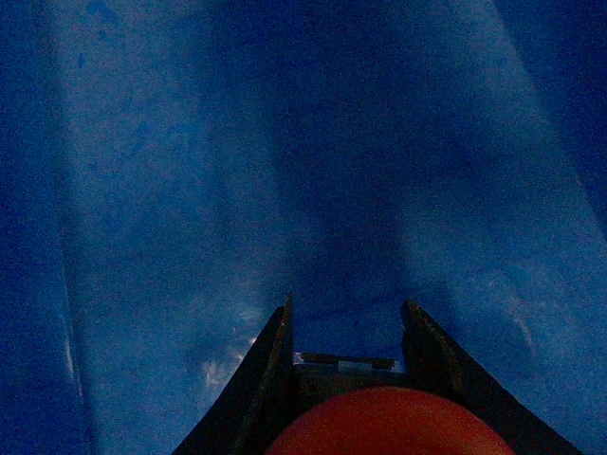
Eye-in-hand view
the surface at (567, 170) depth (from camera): 213 mm
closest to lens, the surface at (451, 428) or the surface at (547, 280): The surface at (451, 428)
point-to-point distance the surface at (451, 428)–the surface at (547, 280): 161 mm
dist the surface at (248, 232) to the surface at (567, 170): 182 mm
